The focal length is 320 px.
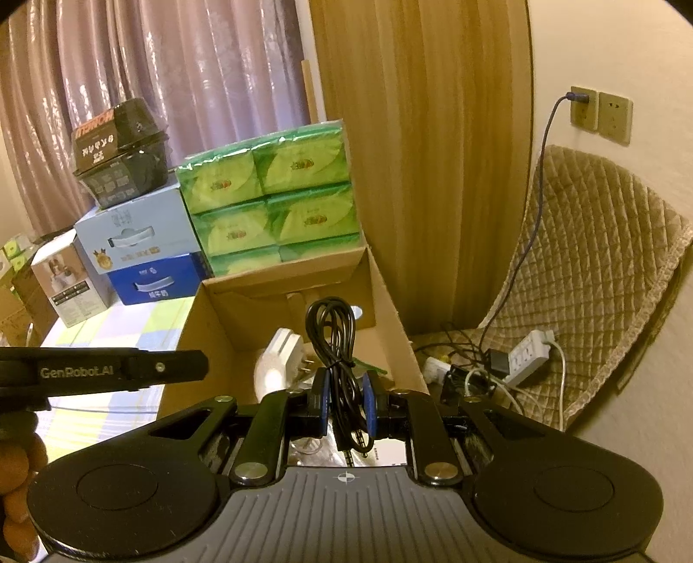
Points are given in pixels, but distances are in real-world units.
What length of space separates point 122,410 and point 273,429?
46.4 centimetres

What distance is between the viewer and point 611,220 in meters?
0.41

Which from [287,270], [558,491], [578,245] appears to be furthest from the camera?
[578,245]

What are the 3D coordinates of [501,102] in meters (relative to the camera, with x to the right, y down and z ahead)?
(0.362, -0.454, 0.583)

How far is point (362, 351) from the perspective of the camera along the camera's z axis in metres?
0.42

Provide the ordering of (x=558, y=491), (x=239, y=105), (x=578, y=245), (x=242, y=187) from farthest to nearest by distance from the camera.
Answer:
(x=239, y=105), (x=578, y=245), (x=242, y=187), (x=558, y=491)

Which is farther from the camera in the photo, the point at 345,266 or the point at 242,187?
the point at 242,187

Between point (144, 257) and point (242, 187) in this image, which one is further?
point (144, 257)

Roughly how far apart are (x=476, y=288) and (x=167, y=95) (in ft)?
4.97

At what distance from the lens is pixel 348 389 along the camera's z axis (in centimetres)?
13.1

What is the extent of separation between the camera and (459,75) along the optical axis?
542 mm

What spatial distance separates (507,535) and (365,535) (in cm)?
2.3

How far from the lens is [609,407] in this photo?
513 millimetres

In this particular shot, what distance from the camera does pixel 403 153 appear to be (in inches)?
25.57

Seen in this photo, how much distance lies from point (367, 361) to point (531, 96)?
72.5 cm

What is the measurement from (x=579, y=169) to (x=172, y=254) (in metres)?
0.78

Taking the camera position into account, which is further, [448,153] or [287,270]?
[448,153]

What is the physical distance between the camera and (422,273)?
0.85m

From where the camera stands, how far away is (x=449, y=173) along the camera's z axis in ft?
2.25

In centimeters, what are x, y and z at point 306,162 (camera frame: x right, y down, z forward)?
(-5.4, -19.5, 43.0)

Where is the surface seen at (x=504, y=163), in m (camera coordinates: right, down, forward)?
(0.393, -0.337, 0.680)

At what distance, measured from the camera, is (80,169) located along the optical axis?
0.40 metres

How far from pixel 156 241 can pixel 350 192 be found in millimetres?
353
